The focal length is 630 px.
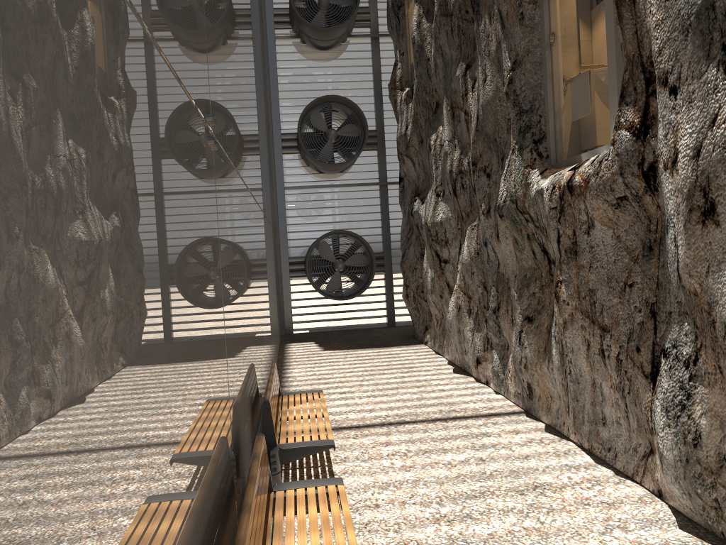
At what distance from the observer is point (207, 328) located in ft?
8.72

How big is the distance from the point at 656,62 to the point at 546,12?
2446mm

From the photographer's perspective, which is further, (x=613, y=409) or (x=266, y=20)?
(x=266, y=20)

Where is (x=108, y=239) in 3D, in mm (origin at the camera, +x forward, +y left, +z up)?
(1301, 528, 68)

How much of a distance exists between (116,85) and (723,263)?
330cm

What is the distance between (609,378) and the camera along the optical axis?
199 inches

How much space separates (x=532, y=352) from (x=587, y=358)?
4.25ft

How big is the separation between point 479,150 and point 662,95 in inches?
157

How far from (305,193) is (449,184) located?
635cm

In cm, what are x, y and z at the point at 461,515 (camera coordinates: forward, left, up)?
(437, -68, -169)

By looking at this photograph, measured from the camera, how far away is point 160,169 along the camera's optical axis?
1883mm

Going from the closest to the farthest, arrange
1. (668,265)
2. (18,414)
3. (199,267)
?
(18,414) → (199,267) → (668,265)

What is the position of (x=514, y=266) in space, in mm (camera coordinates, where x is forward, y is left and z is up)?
(7303, -1758, 70)

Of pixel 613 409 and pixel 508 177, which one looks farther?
pixel 508 177

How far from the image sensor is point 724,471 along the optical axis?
12.1 ft

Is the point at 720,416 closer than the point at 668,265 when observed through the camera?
Yes

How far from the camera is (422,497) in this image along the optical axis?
4.73 metres

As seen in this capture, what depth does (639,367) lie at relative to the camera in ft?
15.1

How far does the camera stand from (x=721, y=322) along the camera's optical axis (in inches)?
137

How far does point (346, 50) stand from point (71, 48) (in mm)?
15155

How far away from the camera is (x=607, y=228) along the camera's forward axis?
16.3ft

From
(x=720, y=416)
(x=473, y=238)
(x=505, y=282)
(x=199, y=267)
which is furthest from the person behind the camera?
(x=473, y=238)

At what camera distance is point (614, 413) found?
5.13 metres
